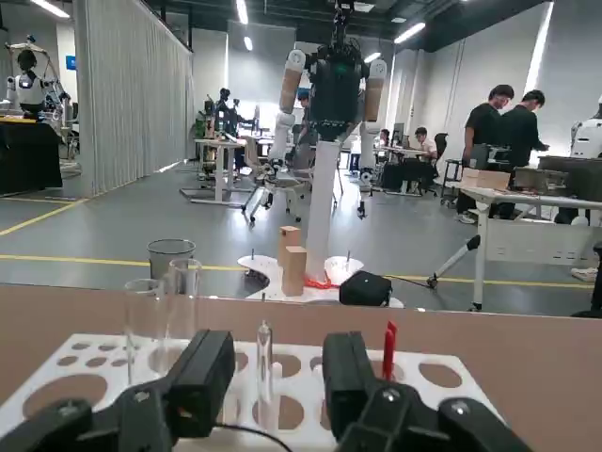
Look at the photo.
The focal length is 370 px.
Q: Tell me the distance from the camera to the spot at pixel column 190, row 117. Use metres. Roughly is fine. Leave out the unit.
A: 7.7
Q: What depth would a depth sensor at the camera report for the spot at pixel column 12, row 149 in metres? Roughly is fine. Leave out the unit.
A: 3.7
Q: More than 1 m between the camera and the spot at pixel column 47, row 275?
A: Yes.
Q: Estimate how far from the lens the spot at pixel column 485, row 32 is. Use metres. Roughly is fine. Leave out the unit.
A: 6.1
Q: Of the spot at pixel column 303, row 271 and the spot at pixel column 457, row 150, which sits deeper in the scene?
A: spot at pixel column 457, row 150
Q: What is the direct line distance between the spot at pixel column 485, row 32 and the spot at pixel column 12, row 149 in metres? Roughly is fine. Leave out the unit.
A: 6.9
